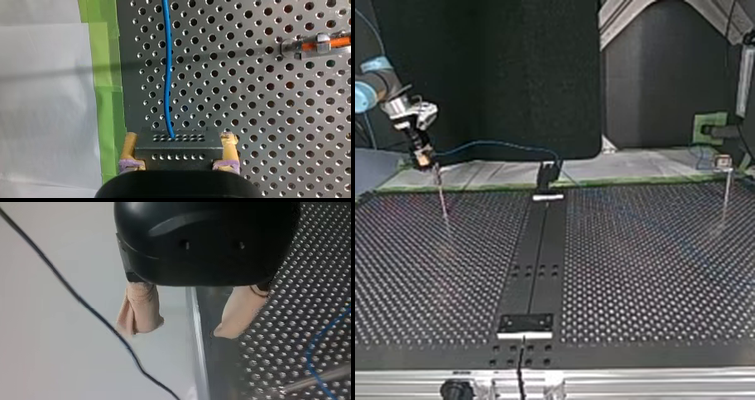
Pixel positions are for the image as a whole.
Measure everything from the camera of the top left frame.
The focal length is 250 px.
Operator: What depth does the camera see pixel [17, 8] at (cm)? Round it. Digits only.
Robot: 34
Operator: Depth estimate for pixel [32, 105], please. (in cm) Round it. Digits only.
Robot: 37
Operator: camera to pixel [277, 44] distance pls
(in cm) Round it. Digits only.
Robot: 27
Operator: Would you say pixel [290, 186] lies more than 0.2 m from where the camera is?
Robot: Yes
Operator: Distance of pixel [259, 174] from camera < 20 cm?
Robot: No
